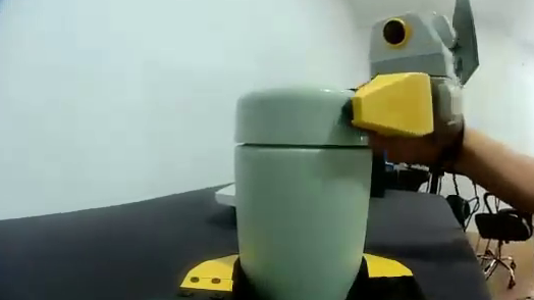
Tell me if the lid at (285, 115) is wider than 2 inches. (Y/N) N
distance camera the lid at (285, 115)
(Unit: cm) 7.2
